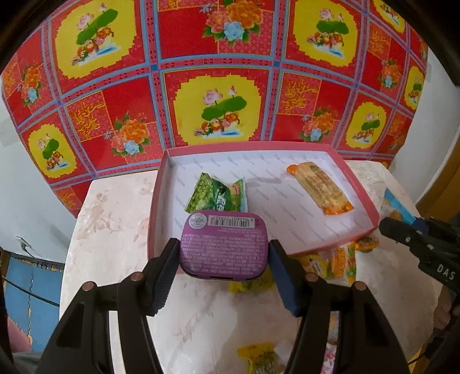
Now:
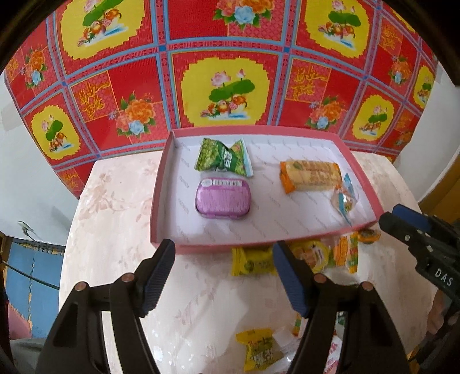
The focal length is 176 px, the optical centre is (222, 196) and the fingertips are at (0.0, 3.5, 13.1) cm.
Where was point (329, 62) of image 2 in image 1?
[319, 73]
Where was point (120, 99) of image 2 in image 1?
[114, 119]
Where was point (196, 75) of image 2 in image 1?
[188, 94]
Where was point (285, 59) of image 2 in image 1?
[275, 73]
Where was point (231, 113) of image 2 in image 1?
[224, 130]
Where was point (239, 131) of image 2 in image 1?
[233, 149]
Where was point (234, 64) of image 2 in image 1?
[225, 81]
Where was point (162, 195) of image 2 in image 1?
[159, 214]
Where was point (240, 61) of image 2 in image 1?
[231, 78]
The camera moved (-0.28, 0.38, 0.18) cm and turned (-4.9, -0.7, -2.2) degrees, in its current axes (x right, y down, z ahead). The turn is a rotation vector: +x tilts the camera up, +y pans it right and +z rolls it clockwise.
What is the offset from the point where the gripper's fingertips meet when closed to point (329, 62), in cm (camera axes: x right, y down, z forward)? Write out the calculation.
Same point in image 1: (319, 73)
Lens distortion: too large to triangulate
Estimated depth ≈ 15.5 cm
Right of the camera ≈ 14.7 cm
Down from the camera ≈ -18.5 cm
Offset = (right, down, depth) − fingertips = (14.7, -18.5, 15.5) − (0.0, 3.5, 13.1) = (14.7, -22.0, 2.4) cm
Between the fingers? no
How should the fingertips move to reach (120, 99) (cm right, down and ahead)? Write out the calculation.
Same point in image 1: (114, 119)
Lens distortion: too large to triangulate
Estimated depth ≈ 17.9 cm
Right of the camera ≈ -13.7 cm
Down from the camera ≈ -12.9 cm
Offset = (right, down, depth) − fingertips = (-13.7, -12.9, 17.9) − (0.0, 3.5, 13.1) = (-13.7, -16.4, 4.8) cm
Between the fingers? no
